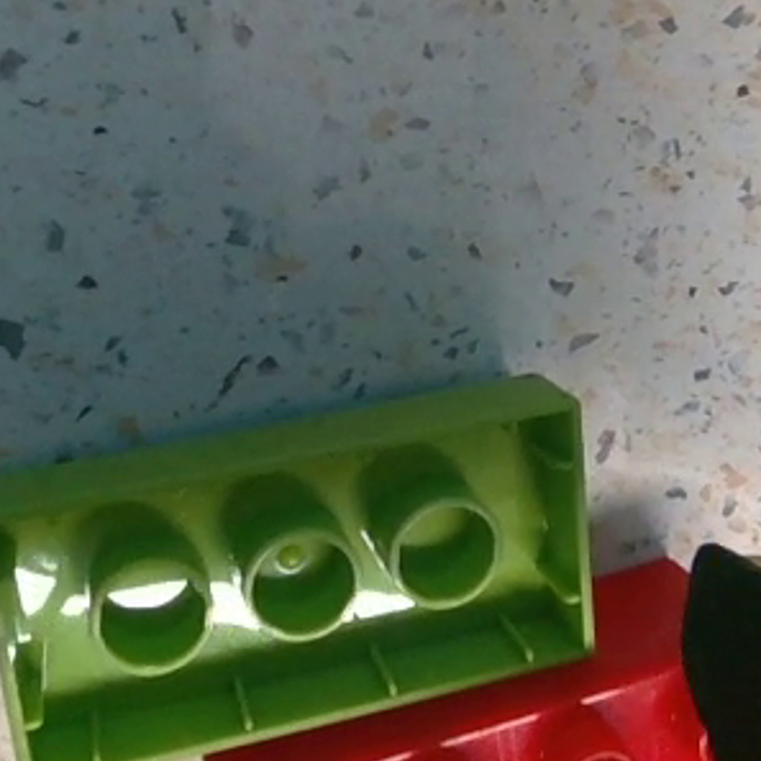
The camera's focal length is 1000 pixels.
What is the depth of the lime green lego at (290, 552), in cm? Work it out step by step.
True size ≈ 3.2 cm
Edges: (267, 429), (323, 724)
Apparent size = sqrt((323 - 267)^2 + (724 - 429)^2) = 300 px
Distance = focal length * true size / apparent size = 1000 * 3.2 / 300 = 10.7 cm
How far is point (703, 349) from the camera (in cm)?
12.4
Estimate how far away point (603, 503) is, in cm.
12.5
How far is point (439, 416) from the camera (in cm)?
11.1
